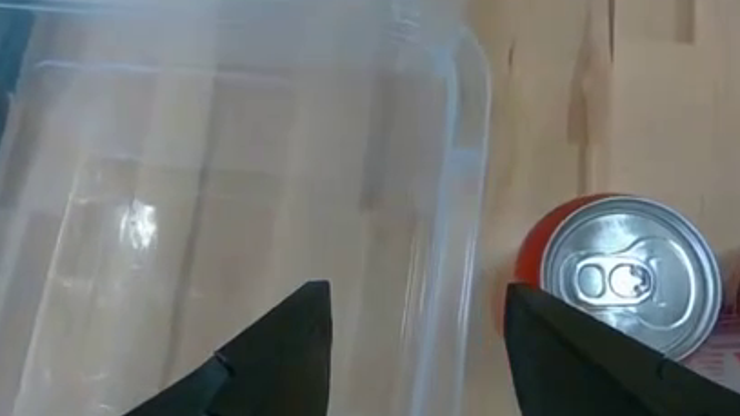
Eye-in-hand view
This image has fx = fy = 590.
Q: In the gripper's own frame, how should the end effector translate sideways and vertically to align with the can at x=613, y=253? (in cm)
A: 6.7cm to the right, then 2.2cm down
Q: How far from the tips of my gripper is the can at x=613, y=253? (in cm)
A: 10.0cm
